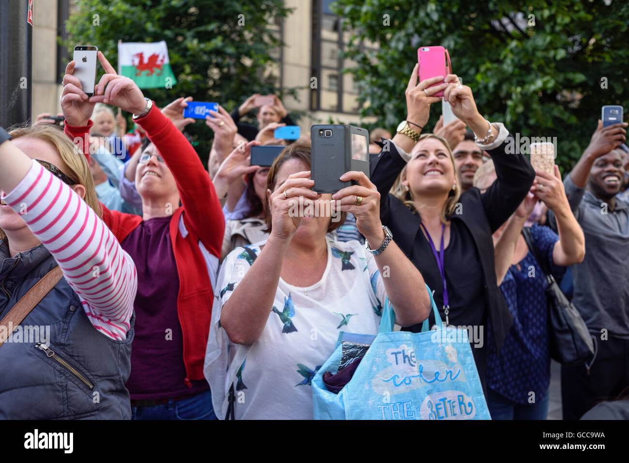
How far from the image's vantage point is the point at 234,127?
3.28m

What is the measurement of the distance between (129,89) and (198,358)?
3.67 ft

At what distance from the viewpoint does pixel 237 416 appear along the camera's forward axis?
1.94m

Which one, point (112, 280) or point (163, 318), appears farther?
point (163, 318)

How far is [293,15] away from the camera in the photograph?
1596cm

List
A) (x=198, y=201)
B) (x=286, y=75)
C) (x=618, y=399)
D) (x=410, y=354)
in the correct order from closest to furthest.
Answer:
(x=618, y=399) → (x=410, y=354) → (x=198, y=201) → (x=286, y=75)

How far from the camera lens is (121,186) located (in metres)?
3.59

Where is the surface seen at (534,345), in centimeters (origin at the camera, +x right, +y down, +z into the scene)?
(121, 63, 313)

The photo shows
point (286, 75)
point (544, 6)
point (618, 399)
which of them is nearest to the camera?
point (618, 399)

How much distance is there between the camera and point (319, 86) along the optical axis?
56.1 feet

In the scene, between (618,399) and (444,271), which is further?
(444,271)

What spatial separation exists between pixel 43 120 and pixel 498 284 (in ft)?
8.05

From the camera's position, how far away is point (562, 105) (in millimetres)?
7129

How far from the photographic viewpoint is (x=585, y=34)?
258 inches

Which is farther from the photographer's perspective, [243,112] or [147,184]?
[243,112]

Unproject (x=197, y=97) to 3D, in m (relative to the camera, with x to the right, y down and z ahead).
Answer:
(-2.00, -2.30, 9.74)

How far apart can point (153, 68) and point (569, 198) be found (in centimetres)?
384

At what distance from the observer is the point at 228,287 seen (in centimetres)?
199

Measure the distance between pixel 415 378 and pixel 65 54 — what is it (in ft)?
48.5

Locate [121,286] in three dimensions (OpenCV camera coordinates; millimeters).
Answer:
(-518, 148, 1525)

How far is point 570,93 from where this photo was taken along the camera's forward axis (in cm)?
724

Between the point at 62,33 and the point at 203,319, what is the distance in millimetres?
13522

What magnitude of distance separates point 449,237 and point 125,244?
4.82 feet
